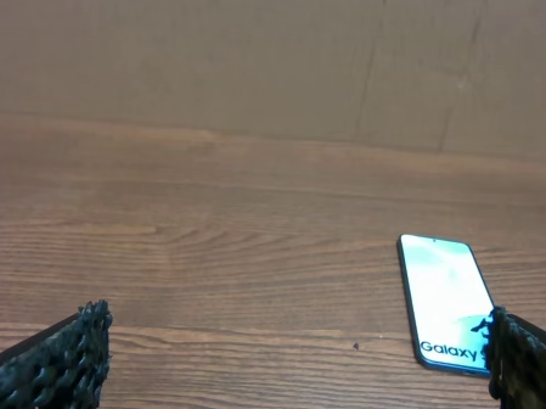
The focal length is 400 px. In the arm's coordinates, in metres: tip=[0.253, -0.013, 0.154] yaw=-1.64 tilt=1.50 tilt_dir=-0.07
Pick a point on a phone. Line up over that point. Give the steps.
Phone: pixel (442, 292)
Going straight down, the gripper lands: below the picture
Error right in the picture ~ 0.146 m
Error up in the picture ~ 0.192 m
Picture right, in the arm's axes = (cos(yaw), sin(yaw)) = (cos(-1.64), sin(-1.64)) = (-0.069, -0.998)
Picture up, in the arm's axes = (-sin(yaw), cos(yaw)) = (0.998, -0.069)
Move = error right * picture right + error up * picture up = 0.146 * (-0.069, -0.998) + 0.192 * (0.998, -0.069) = (0.182, -0.159) m
New position = tip + move = (0.253, -0.013) + (0.182, -0.159) = (0.435, -0.172) m
Distance to move = sqrt(0.182**2 + (-0.159)**2) = 0.242 m
Already lined up (within 0.02 m)? 0.242 >= 0.02, so no
